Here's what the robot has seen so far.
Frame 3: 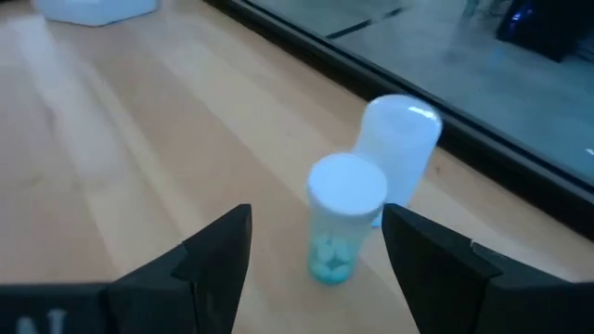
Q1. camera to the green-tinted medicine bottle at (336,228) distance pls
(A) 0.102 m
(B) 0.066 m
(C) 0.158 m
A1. (A) 0.102 m

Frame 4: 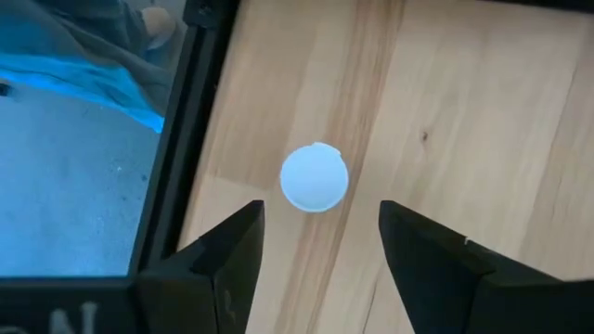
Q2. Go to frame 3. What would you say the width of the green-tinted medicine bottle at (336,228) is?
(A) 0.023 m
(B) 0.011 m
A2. (A) 0.023 m

